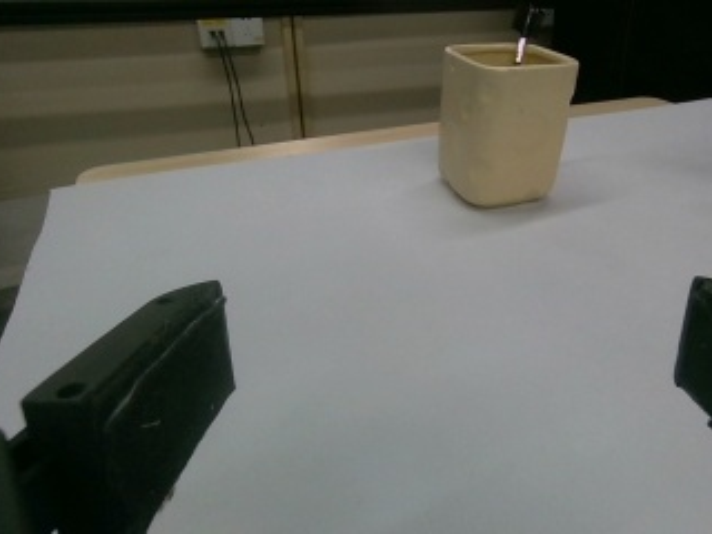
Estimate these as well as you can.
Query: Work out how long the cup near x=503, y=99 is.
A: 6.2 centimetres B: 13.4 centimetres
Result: B
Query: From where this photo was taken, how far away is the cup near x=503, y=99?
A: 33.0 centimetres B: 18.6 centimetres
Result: A
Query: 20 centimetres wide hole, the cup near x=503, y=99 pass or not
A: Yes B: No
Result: A
